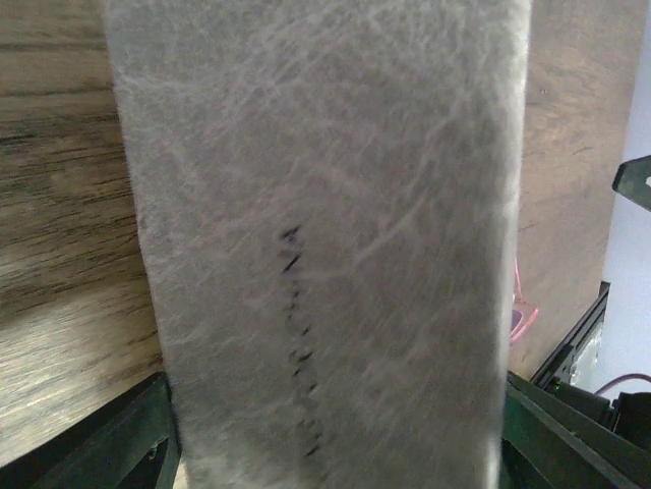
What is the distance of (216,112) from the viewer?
71mm

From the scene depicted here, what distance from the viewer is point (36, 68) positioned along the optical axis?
0.098m

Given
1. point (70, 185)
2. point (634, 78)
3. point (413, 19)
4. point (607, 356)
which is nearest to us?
point (413, 19)

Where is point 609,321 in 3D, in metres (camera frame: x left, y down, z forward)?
(-0.492, 0.129, 0.692)

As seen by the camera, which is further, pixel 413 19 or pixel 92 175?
pixel 92 175

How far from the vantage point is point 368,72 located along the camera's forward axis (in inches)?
2.61

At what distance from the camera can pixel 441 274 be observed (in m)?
0.071

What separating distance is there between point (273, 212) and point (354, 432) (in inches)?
1.83

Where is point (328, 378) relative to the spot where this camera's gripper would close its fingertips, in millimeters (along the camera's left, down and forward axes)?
(1, -9, -17)

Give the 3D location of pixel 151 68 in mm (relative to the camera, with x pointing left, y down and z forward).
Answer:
(32, -32, 71)

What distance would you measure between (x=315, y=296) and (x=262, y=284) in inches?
0.41

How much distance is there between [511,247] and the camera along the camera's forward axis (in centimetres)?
7.0

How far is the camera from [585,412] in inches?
17.18

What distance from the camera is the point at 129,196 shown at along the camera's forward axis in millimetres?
119

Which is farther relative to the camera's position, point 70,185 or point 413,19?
point 70,185

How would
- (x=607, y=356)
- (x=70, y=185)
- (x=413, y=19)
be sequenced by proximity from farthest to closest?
(x=607, y=356) > (x=70, y=185) > (x=413, y=19)

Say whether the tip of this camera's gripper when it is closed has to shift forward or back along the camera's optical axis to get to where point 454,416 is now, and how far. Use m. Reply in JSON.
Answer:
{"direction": "back", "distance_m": 0.019}

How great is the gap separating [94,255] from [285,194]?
76mm

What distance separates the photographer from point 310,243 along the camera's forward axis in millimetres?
73

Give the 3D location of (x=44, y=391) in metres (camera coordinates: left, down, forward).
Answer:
(0.082, 0.041, 0.113)

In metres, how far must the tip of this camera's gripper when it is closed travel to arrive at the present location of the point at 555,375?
0.504

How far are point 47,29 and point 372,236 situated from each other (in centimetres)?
9.8

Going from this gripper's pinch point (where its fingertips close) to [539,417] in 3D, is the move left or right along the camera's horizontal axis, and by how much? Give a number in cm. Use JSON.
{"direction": "right", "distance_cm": 3.5}

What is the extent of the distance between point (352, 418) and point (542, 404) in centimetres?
3.5

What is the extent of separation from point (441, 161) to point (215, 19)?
0.150 ft

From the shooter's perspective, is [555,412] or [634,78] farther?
[634,78]

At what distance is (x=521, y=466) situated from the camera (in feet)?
0.259
